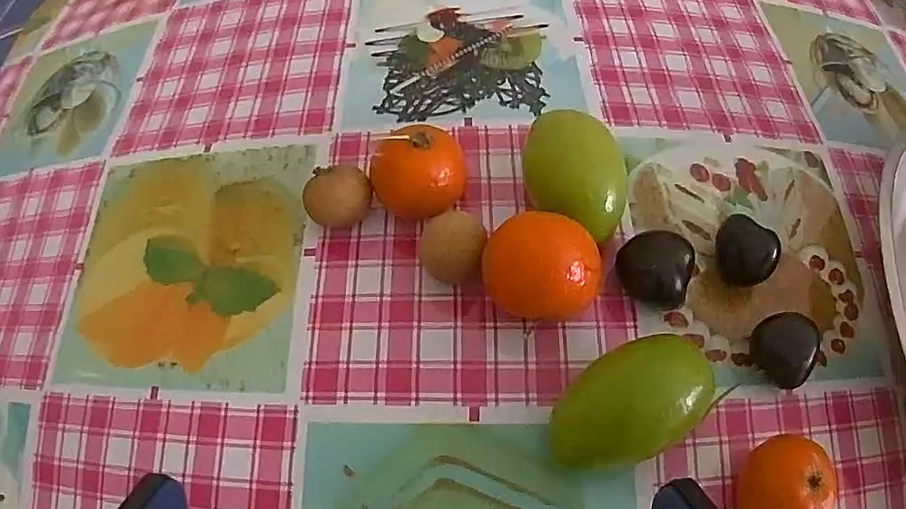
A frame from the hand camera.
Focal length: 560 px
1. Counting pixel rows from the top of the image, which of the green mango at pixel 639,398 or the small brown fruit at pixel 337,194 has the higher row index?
the green mango
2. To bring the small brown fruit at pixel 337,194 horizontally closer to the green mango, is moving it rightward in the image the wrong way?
no
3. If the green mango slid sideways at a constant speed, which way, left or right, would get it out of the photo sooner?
right
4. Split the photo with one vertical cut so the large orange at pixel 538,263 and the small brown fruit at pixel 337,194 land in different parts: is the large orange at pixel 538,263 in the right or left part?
right
